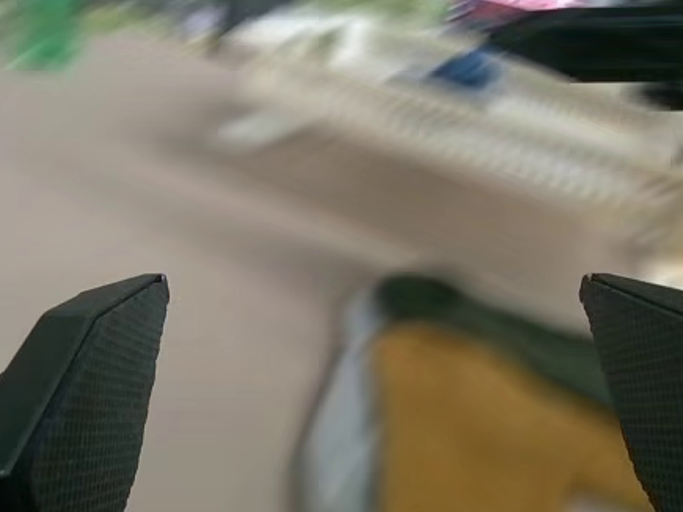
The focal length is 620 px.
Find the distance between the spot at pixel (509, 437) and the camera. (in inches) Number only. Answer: 10.2
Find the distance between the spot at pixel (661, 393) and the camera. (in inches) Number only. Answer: 3.1
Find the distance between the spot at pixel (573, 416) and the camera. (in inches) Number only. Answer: 11.2
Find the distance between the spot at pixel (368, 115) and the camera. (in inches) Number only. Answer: 16.1
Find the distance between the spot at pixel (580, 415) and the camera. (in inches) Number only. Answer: 11.3
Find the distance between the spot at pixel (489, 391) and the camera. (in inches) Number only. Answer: 11.0
